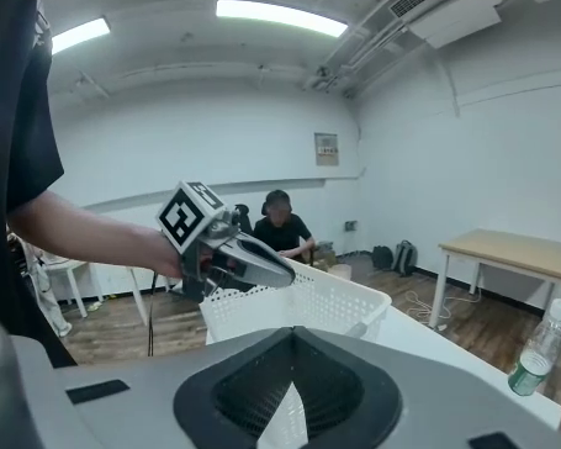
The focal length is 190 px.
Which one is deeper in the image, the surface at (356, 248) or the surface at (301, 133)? the surface at (356, 248)
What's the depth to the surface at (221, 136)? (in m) about 2.59 meters
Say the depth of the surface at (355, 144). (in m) about 3.15 meters
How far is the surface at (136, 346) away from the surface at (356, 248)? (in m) about 3.62 meters
